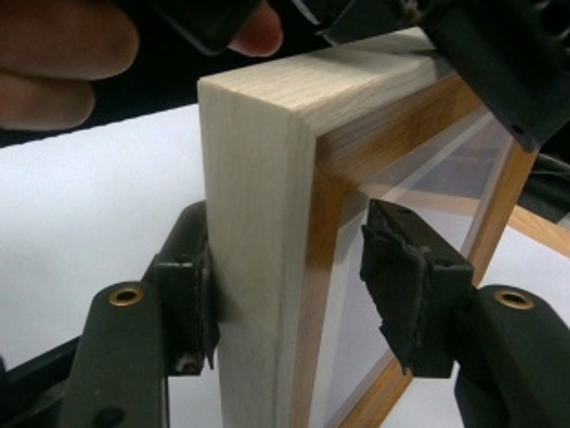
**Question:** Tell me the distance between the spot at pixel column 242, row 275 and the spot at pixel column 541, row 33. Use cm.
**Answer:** roughly 6.7 centimetres

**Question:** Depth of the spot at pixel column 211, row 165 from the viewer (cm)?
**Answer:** Roughly 7.0 centimetres from the viewpoint.

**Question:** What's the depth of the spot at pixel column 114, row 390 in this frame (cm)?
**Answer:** 4.7 centimetres.

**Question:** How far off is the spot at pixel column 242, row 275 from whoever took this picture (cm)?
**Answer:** Somewhere near 7.6 centimetres.

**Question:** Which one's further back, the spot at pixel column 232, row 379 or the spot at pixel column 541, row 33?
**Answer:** The spot at pixel column 232, row 379 is the farther one.

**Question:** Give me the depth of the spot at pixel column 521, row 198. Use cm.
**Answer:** Looks like 165.9 centimetres.

